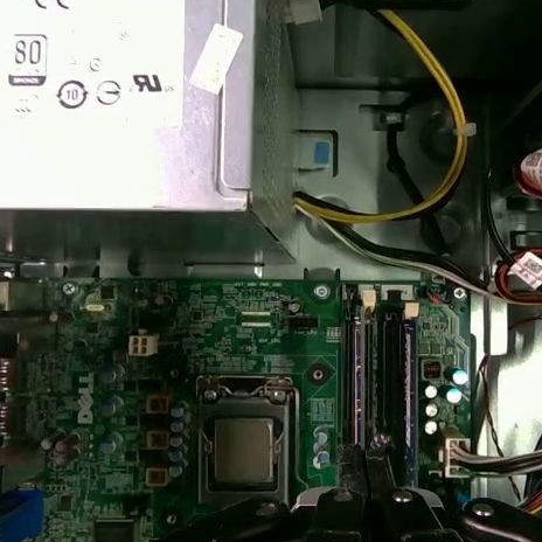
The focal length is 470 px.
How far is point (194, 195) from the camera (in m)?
0.104
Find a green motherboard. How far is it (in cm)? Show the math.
Pixel: (181, 398)
Edges: (23, 418), (470, 418)
Size in pixels = 470 - 23 = 447 px
Real size ≈ 23.4 cm
Depth = focal length × real size / size in pixels = 470 × 23.4 / 447 = 24.6 cm
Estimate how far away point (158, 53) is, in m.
0.105
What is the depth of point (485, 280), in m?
0.256
